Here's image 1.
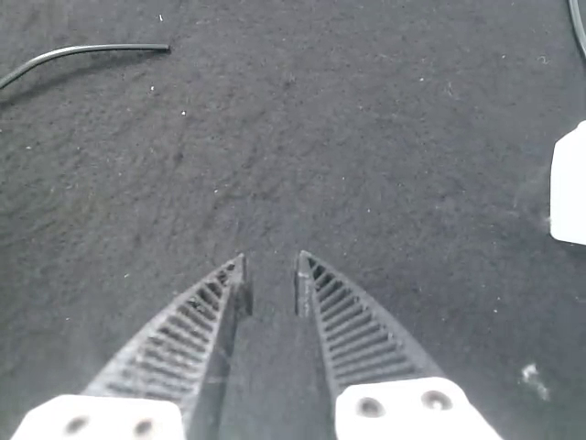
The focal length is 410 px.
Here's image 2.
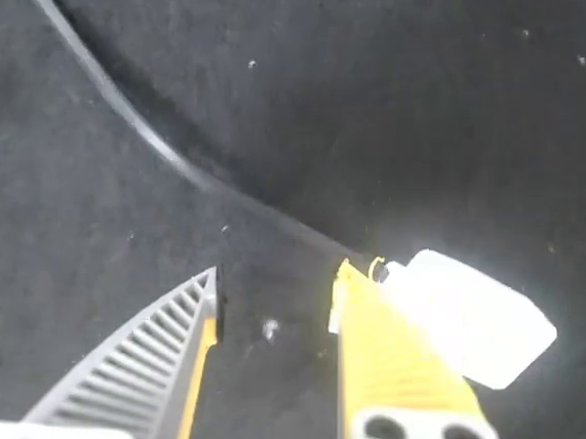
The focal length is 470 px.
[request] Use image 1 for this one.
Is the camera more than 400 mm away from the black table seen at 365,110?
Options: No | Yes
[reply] No
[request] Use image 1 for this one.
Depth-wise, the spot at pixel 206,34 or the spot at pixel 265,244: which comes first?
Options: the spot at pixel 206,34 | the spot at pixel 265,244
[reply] the spot at pixel 265,244
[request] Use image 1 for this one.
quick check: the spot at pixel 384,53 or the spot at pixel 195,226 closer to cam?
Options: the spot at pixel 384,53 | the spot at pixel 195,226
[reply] the spot at pixel 195,226
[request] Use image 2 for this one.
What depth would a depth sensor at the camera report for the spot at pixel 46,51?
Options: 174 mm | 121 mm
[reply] 121 mm
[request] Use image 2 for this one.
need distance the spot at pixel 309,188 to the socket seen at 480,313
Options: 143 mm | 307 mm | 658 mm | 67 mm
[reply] 67 mm
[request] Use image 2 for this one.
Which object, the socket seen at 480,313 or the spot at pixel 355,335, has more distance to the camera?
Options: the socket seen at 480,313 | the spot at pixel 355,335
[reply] the socket seen at 480,313
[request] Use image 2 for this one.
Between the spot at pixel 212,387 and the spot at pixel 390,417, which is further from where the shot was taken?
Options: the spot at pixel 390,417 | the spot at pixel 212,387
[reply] the spot at pixel 212,387
